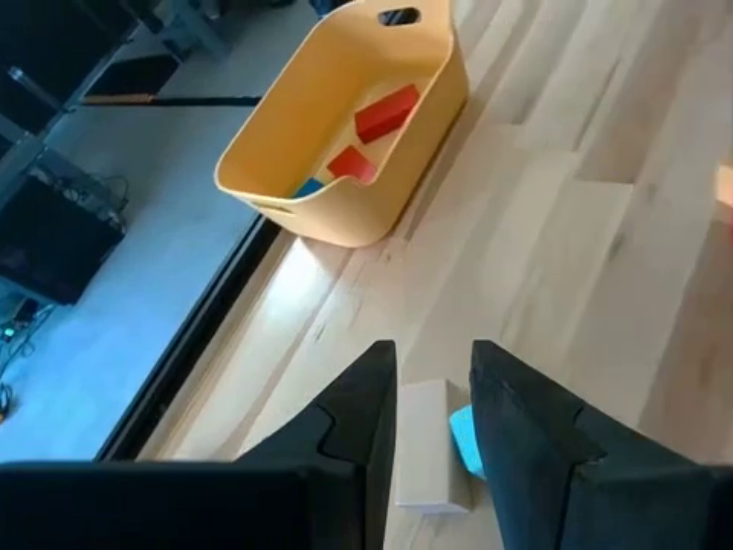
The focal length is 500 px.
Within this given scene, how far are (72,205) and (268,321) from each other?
2466mm

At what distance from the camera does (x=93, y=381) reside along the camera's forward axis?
209.6cm

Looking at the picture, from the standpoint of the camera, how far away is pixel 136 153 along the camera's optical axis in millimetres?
3131

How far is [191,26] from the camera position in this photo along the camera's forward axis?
317.2 cm

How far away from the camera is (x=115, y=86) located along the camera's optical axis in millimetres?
3802

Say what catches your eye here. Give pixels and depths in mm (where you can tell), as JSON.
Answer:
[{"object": "teal block", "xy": [464, 436]}, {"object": "pale block", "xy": [426, 449], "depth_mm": 238}]

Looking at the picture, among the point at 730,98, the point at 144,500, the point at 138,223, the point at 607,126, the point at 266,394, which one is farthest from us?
the point at 138,223

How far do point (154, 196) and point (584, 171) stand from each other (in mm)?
2714

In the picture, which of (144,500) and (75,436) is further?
(75,436)

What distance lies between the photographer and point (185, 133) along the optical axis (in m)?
2.90

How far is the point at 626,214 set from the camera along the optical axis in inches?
10.93

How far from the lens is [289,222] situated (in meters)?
0.37

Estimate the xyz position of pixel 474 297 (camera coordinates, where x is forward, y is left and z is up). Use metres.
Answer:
(0.305, -0.067, -0.014)

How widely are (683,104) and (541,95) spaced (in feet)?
0.32

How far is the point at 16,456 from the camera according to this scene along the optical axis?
211.0cm

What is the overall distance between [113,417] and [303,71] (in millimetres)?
1861

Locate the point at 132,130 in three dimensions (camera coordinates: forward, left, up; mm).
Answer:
(3387, 1563, 964)

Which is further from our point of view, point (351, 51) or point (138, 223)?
point (138, 223)
